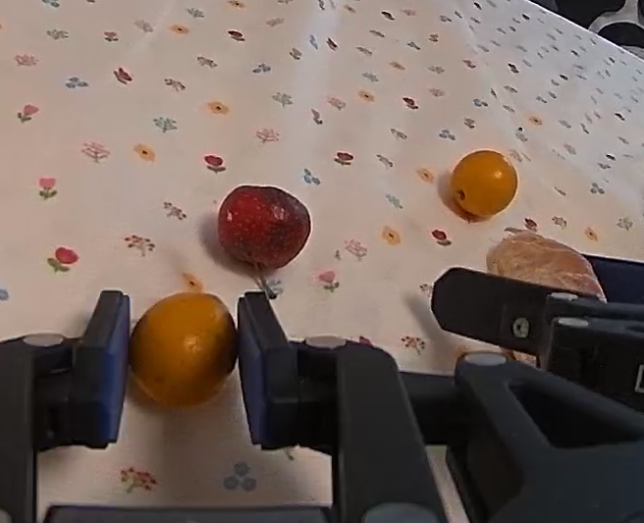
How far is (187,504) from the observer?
0.150 metres

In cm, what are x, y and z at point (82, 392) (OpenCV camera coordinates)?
(-3.5, 2.0, 10.4)

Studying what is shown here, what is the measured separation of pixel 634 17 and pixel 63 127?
1195 millimetres

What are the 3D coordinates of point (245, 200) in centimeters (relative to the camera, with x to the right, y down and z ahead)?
(-2.0, -1.6, 19.6)

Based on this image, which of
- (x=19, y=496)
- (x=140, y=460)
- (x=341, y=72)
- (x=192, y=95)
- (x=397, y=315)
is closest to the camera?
(x=19, y=496)

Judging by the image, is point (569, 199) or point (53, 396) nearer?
point (53, 396)

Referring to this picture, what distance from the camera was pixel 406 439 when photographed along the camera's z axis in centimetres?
8.3

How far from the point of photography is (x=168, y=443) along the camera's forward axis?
158mm

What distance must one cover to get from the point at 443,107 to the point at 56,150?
7.57 inches

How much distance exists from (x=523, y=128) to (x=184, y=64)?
183 millimetres

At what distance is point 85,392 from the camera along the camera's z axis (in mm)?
104

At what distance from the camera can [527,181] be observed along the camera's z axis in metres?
0.320

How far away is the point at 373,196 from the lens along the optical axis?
25.8cm

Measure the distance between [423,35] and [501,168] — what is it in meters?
0.145

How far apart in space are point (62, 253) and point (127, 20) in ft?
0.421

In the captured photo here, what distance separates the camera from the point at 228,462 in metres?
0.162

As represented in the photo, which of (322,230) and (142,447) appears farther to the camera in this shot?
(322,230)

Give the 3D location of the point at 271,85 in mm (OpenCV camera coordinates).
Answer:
(-19, -67, 275)

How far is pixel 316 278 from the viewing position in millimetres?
217

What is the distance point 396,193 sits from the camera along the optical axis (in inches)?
10.54

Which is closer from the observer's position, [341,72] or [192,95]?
[192,95]

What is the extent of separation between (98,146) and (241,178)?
4.8cm

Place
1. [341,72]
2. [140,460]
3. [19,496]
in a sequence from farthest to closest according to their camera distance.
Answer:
[341,72], [140,460], [19,496]
